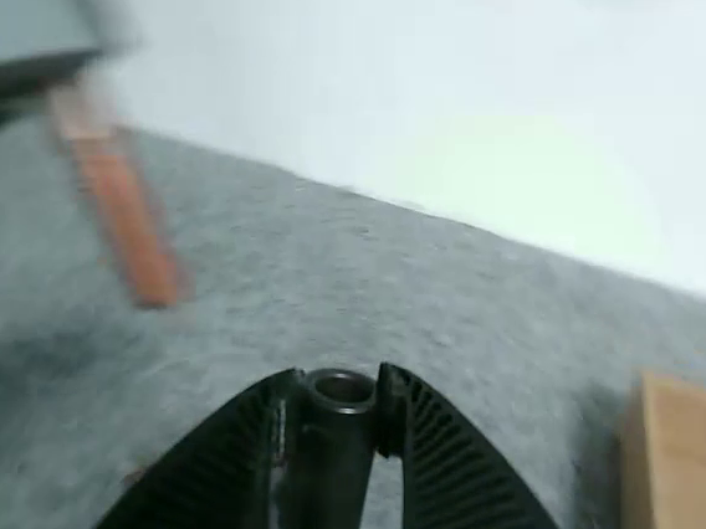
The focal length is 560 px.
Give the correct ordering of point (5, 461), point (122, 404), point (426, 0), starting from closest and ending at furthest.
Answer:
point (5, 461) < point (122, 404) < point (426, 0)

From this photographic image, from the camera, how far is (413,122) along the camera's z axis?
459mm

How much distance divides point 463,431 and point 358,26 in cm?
40.5

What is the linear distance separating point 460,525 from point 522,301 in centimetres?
32.1

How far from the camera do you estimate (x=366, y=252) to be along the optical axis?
0.421 metres

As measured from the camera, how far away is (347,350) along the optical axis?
32.3cm

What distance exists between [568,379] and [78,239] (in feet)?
1.105

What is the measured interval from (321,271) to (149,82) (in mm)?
303

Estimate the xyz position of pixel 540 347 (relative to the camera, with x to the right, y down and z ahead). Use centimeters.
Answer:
(11.6, 5.1, 34.3)

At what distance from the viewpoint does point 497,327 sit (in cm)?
35.6

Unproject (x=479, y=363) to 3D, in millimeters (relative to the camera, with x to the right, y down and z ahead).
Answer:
(74, 58, 324)

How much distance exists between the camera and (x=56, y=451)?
0.247 meters

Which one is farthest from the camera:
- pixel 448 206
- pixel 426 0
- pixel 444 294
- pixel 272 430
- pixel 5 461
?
pixel 448 206

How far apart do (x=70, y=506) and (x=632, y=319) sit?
344 mm

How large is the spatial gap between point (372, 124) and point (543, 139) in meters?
0.141

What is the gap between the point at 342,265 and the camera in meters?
0.402

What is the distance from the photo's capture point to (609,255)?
43.3 centimetres

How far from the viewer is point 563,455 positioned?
0.272 m

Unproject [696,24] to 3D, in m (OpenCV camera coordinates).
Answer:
(0.216, -0.151, 0.349)

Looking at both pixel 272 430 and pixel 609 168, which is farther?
pixel 609 168

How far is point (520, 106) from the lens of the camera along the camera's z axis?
417 millimetres

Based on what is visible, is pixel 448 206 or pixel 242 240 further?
pixel 448 206

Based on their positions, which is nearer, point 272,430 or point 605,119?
point 272,430
